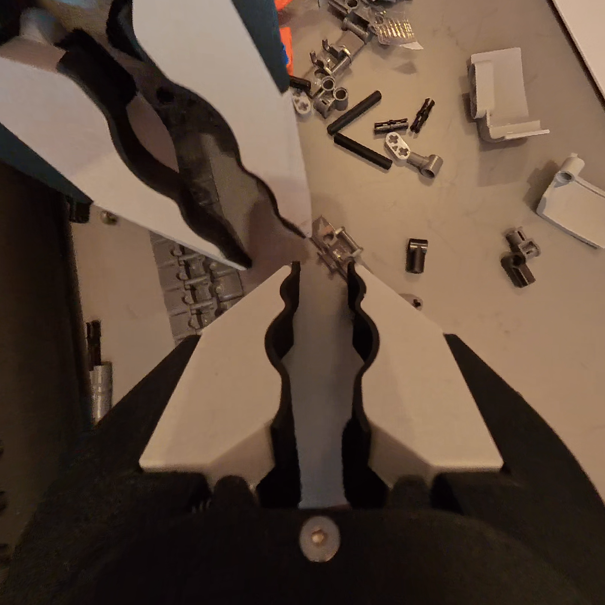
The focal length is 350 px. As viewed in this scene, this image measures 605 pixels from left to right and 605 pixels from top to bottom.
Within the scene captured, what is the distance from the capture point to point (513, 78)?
0.520ft

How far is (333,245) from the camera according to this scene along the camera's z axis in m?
0.165

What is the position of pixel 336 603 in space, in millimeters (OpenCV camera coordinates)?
(5, 38, 43)

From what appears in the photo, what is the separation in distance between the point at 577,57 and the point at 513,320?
0.133 m

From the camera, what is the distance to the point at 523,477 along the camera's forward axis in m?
0.059

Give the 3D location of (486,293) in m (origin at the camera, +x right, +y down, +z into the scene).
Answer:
(0.087, -0.004, 0.156)

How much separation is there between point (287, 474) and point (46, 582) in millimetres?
121

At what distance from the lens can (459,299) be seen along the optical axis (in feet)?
0.517

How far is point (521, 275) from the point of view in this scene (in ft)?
0.485

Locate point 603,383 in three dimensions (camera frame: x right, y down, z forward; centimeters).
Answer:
(13.5, 3.6, 14.6)

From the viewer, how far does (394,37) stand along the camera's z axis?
162mm

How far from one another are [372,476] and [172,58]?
0.170 m

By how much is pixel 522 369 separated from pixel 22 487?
224 mm

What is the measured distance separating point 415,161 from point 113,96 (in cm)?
12.3

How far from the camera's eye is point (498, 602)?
0.042 metres

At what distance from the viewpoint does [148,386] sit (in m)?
0.081

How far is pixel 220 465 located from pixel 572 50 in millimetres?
232

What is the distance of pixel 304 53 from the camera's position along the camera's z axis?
0.177 m
